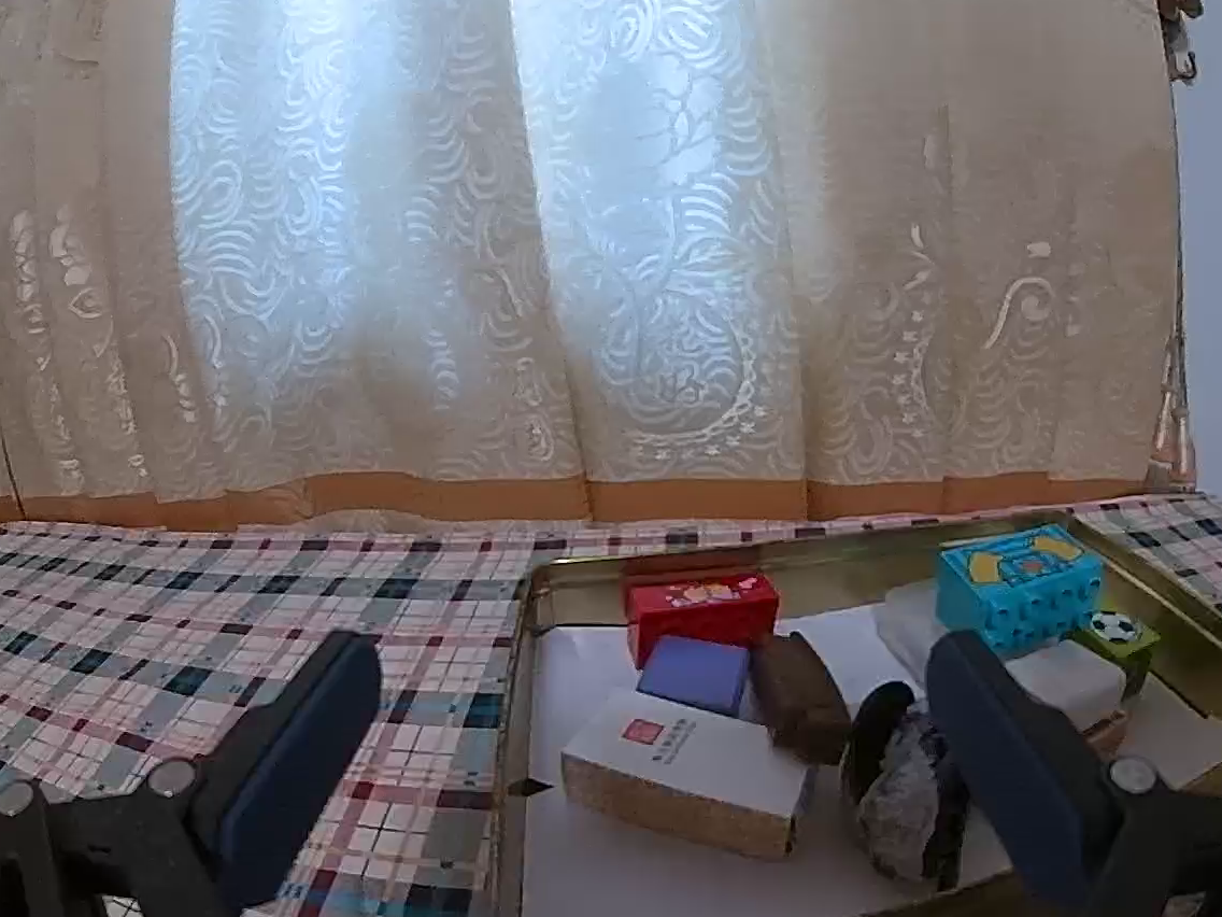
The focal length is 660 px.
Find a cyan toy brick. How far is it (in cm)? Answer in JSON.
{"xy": [1021, 584], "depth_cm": 22.5}
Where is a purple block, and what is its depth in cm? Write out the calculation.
Pixel: (695, 673)
Opposite edges: (648, 660), (745, 684)
Apparent size = sqrt((745 - 648)^2 + (684 - 660)^2) = 100 px
Actual size ≈ 3.9 cm
Depth = focal length * actual size / apparent size = 660 * 3.9 / 100 = 25.7 cm
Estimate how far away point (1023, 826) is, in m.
0.06
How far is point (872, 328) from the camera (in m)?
0.41
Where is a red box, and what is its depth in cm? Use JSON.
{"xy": [700, 614], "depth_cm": 27.1}
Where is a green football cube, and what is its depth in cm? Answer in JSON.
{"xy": [1114, 638], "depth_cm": 22.1}
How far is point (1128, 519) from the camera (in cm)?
40.6
